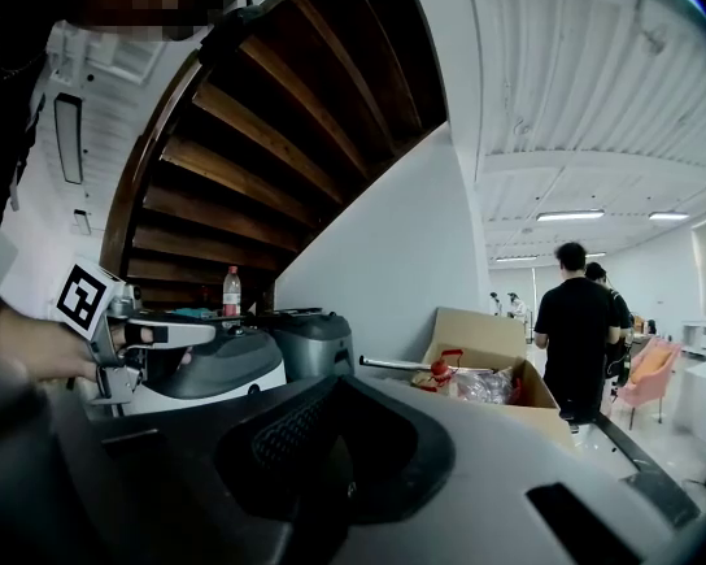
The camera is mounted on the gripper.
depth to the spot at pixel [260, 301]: 190.1 cm
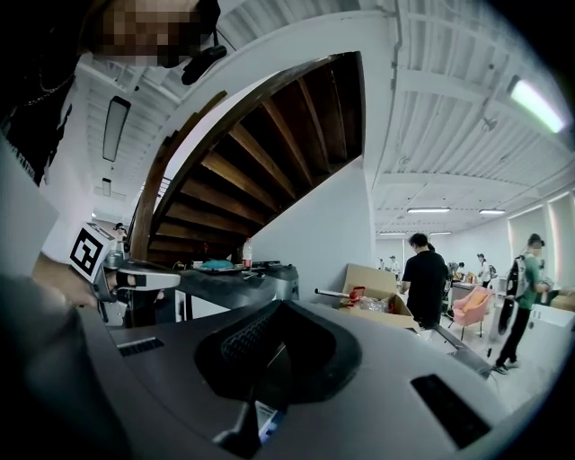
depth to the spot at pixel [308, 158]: 137.0 cm
